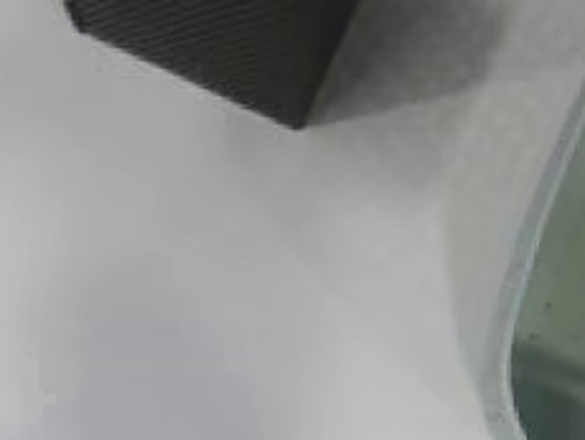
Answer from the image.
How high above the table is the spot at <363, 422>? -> 0 mm.
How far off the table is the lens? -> 358 mm.
